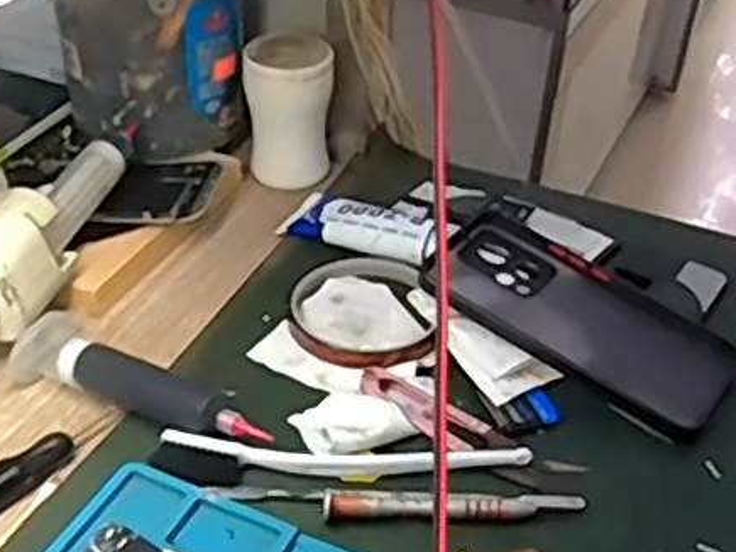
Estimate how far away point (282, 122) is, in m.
0.605
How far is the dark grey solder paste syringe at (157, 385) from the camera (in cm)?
47.9
